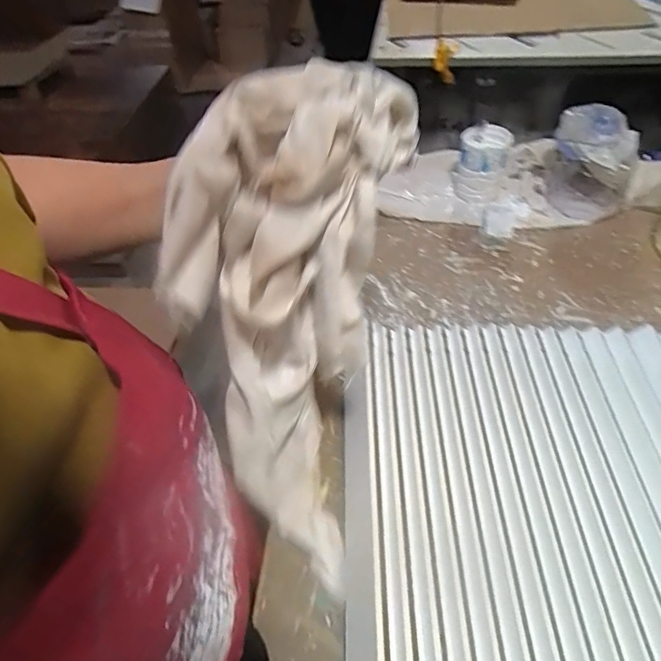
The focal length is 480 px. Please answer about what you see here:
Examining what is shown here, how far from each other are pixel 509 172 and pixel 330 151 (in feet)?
1.935

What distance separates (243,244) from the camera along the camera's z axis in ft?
0.953

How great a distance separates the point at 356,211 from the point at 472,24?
146.0 centimetres

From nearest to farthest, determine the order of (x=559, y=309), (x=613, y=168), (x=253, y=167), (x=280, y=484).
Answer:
(x=253, y=167), (x=280, y=484), (x=559, y=309), (x=613, y=168)

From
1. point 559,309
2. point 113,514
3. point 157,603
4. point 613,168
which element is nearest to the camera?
point 113,514

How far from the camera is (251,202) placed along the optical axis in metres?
0.275

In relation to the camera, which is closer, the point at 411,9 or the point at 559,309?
the point at 559,309

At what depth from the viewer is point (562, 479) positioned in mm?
391

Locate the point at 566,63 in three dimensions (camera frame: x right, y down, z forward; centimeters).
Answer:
(55.8, -63.3, 113.9)

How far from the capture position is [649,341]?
0.481 m

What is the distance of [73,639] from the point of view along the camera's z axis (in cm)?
17.3

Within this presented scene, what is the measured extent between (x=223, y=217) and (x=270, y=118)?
62mm

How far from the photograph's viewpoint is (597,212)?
66.2 cm

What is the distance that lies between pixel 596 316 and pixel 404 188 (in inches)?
13.19

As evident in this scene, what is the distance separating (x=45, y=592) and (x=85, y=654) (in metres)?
0.034

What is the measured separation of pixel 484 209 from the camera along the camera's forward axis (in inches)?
25.93

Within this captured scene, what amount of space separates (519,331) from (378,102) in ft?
0.982

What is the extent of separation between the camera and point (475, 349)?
47.2 centimetres

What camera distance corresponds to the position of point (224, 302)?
30.7 centimetres

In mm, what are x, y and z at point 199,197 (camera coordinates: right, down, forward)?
(-67, -68, 246)

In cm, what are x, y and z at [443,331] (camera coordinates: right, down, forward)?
(11.6, 0.1, 49.3)

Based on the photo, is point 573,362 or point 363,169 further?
point 573,362

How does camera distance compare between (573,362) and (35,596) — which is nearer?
(35,596)
